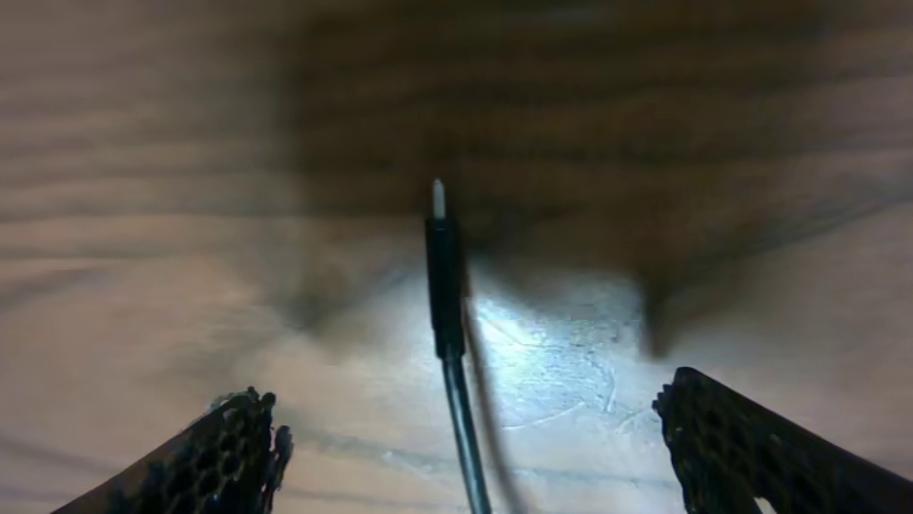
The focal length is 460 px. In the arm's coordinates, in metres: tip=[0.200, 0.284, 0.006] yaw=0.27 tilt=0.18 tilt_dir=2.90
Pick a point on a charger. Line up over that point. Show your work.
Charger: pixel (444, 271)
Spot straight below the gripper: (462, 379)
Error right in the picture ≈ -0.004 m
Error up in the picture ≈ 0.028 m
Picture right, in the arm's axes = (cos(yaw), sin(yaw)) = (cos(0.27), sin(0.27)) = (0.964, 0.267)
Picture up, in the arm's axes = (-sin(yaw), cos(yaw)) = (-0.267, 0.964)
Move = error right × picture right + error up × picture up = -0.004 × (0.964, 0.267) + 0.028 × (-0.267, 0.964) = (-0.011, 0.026) m
New position = tip + move = (0.200, 0.284) + (-0.011, 0.026) = (0.189, 0.310) m
Distance to move = √((-0.011)² + 0.026²) = 0.028 m
Lined up to begin with (within 0.02 m)? 0.028 ≥ 0.02, so no
